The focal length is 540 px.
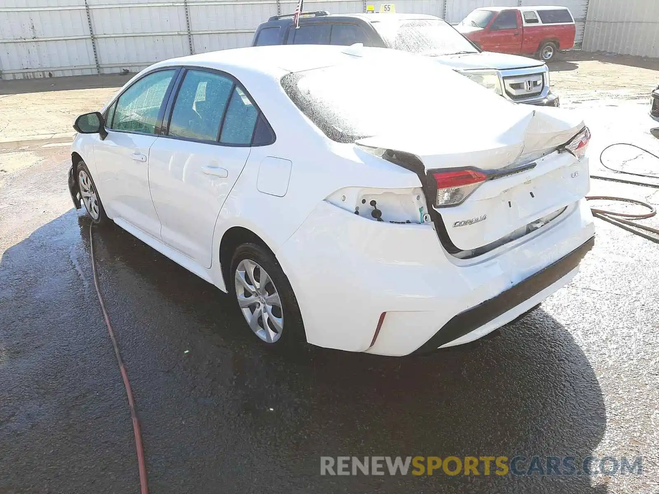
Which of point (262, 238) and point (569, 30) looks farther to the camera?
point (569, 30)

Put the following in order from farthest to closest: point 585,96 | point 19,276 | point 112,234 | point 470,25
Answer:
point 470,25, point 585,96, point 112,234, point 19,276

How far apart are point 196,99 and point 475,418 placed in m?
2.48

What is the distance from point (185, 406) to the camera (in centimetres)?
275

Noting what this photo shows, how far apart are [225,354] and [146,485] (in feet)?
3.26

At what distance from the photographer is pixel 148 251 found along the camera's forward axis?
4.66 metres

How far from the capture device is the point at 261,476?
2.31 m

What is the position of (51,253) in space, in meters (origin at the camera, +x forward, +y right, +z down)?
(4.66, -2.41, 0.06)

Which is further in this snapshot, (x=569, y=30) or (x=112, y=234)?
(x=569, y=30)

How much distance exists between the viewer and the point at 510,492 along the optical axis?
2.21 m

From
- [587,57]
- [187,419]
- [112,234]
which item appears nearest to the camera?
[187,419]

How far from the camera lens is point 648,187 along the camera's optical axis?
5688 millimetres

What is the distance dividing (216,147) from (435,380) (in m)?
1.78

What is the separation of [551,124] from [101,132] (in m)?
3.41

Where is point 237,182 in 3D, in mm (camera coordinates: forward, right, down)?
(2859, -488, -345)

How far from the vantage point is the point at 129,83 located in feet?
13.7

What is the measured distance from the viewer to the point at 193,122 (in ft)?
11.0

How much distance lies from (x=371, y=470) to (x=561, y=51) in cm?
2216

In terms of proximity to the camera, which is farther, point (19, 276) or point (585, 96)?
point (585, 96)

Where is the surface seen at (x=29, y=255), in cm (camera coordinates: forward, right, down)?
(464, -259, 7)

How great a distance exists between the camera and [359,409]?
8.82 ft

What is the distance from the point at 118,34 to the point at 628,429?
67.7 feet

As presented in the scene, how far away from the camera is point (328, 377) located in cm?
293
